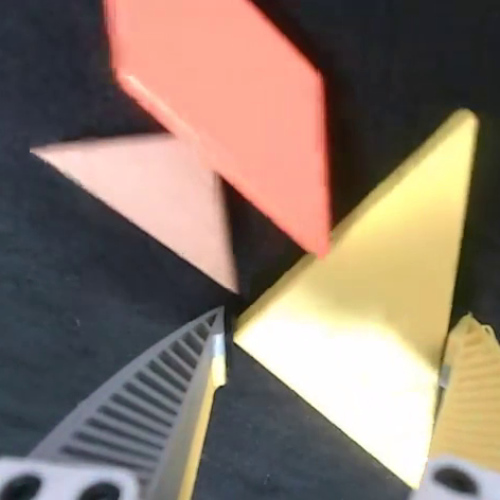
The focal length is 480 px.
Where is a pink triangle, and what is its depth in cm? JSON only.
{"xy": [150, 177], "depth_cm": 9.6}
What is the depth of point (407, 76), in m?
0.089
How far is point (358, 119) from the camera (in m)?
0.093
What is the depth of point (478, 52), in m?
0.087
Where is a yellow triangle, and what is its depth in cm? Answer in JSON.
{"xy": [350, 328], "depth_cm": 11.2}
